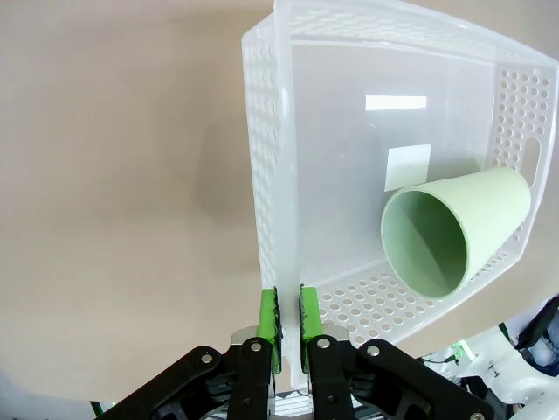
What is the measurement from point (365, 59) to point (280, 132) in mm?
123

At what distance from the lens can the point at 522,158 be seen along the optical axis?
9.58 inches

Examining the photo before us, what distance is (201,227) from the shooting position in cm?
25.3

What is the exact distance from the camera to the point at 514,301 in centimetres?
44.9

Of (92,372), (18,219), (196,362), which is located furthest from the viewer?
(92,372)

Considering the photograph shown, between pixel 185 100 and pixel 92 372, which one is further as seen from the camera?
pixel 92 372

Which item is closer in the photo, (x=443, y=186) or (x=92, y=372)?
(x=443, y=186)

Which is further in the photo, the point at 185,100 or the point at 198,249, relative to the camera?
the point at 198,249

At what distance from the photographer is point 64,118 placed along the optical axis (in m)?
0.189

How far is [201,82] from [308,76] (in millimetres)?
75

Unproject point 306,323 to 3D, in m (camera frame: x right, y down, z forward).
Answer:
(0.010, 0.041, 0.116)

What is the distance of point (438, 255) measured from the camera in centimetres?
24.5

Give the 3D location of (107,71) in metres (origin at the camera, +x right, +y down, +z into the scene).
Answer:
(-0.120, -0.100, 0.184)

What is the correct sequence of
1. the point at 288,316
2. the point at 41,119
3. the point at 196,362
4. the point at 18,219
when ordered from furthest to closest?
the point at 18,219
the point at 41,119
the point at 288,316
the point at 196,362

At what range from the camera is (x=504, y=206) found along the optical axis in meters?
0.210

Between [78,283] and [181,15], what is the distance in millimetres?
245

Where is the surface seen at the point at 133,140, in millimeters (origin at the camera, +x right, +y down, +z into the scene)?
(-107, -54, 211)

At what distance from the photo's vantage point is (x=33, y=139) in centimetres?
18.8

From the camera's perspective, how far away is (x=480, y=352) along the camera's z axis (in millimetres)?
608

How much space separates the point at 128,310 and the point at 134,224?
9.7 centimetres

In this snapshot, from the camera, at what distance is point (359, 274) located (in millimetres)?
259

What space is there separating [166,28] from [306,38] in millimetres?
96

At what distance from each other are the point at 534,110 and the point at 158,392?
344 mm
